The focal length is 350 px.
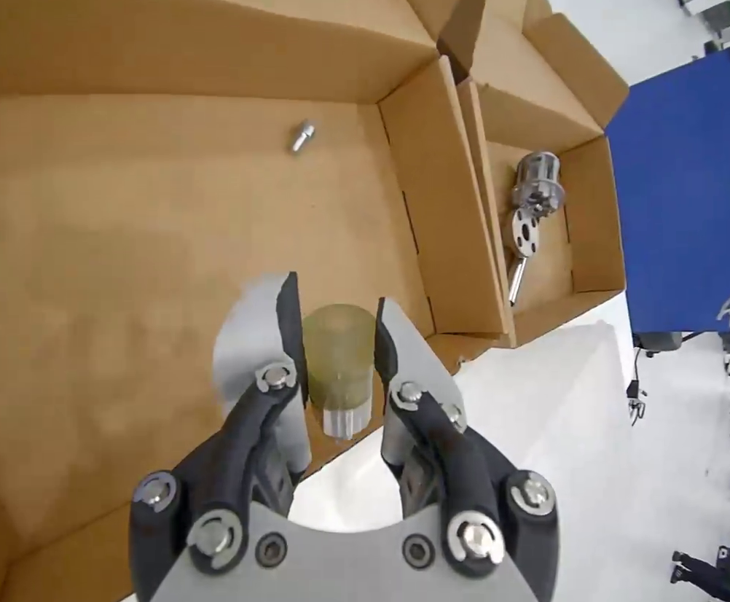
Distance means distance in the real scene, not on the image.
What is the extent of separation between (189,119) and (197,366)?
0.142 metres

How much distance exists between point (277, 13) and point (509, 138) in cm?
32.4

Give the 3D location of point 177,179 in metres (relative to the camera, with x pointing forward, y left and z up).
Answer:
(0.188, 0.105, 0.068)

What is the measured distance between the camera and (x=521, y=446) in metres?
0.365

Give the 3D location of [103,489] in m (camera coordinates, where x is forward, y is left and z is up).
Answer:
(0.151, 0.125, -0.090)

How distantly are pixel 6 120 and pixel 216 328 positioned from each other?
138mm

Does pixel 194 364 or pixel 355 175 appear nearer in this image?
pixel 194 364

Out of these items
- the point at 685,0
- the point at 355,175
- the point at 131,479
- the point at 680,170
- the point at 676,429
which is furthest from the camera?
the point at 685,0

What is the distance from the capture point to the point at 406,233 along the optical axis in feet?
0.990

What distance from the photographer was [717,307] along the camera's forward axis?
0.815m

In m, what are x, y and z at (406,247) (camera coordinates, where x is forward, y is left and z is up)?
(0.301, -0.035, 0.045)

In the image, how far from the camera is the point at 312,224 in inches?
9.60

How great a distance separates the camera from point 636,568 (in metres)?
2.481

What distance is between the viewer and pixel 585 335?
36.0 centimetres

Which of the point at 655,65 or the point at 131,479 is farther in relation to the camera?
the point at 655,65

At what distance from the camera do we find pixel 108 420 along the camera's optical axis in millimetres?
156

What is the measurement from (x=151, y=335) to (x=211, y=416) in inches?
2.17

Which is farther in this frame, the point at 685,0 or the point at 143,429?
the point at 685,0

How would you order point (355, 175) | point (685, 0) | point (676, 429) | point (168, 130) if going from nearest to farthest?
point (168, 130), point (355, 175), point (676, 429), point (685, 0)

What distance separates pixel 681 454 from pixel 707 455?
1322 mm

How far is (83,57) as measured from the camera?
142 millimetres

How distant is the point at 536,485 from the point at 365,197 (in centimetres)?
23.5

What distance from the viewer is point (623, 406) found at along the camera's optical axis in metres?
0.367
